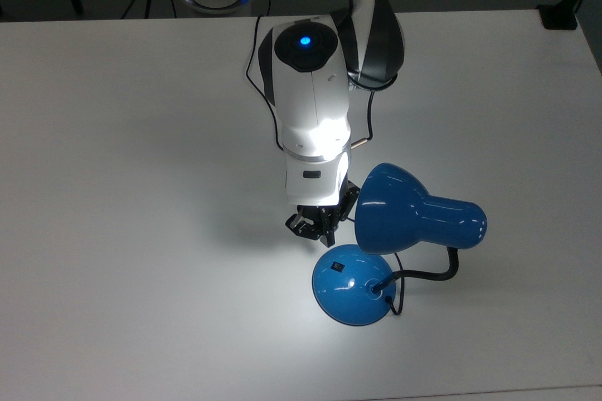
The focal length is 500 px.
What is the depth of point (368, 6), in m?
0.605
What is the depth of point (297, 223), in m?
0.712
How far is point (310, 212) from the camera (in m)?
0.704
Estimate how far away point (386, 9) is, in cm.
59.8
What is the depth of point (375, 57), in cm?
60.1
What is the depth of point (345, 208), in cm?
74.9
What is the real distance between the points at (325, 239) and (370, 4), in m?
0.346
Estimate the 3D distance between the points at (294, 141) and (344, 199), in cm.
18.9
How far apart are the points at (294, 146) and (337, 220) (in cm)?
19.5
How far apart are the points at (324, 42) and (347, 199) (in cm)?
28.4
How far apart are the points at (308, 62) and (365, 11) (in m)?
0.142
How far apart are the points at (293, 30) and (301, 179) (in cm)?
17.0
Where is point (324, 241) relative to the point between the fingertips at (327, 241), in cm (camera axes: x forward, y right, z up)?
-1.8, -0.8, 0.2
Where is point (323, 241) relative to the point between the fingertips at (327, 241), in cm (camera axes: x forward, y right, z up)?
-1.8, -0.9, 0.2
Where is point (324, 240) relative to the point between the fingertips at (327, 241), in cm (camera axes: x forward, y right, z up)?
-2.0, -0.7, 0.3
